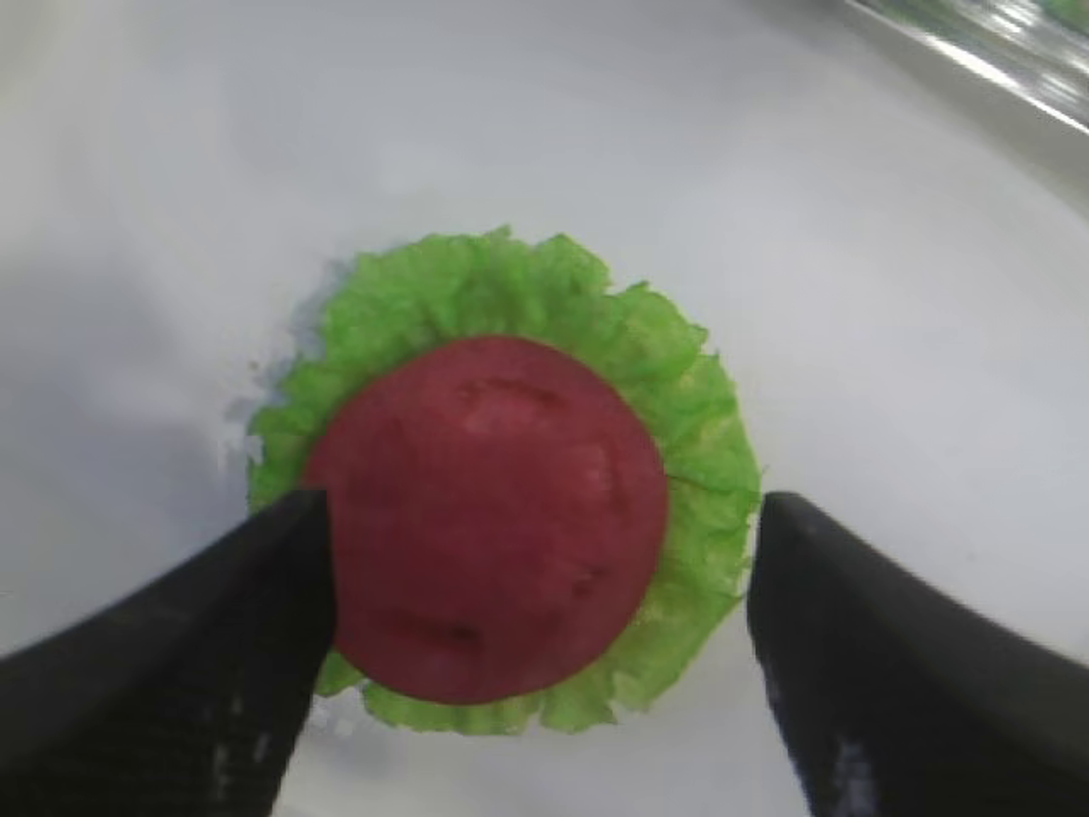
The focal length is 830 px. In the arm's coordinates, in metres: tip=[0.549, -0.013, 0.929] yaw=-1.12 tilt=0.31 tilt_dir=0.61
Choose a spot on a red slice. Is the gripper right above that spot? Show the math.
Red slice: pixel (494, 477)
Spot straight below the gripper: (557, 484)
Gap right in the picture: about -0.013 m
Gap up in the picture: about 0.002 m
Picture right, in the arm's axes = (cos(yaw), sin(yaw)) = (cos(-1.12), sin(-1.12)) = (0.436, -0.900)
Picture up, in the arm's axes = (-sin(yaw), cos(yaw)) = (0.900, 0.436)
Move = gap right * picture right + gap up * picture up = -0.013 * (0.436, -0.900) + 0.002 * (0.900, 0.436) = (-0.004, 0.013) m
Goal = tip + move = (0.549, -0.013) + (-0.004, 0.013) = (0.545, 0.000) m
Distance to move = sqrt((-0.004)^2 + 0.013^2) = 0.014 m
Lined up (within 0.02 m)? 0.014 < 0.02, so yes
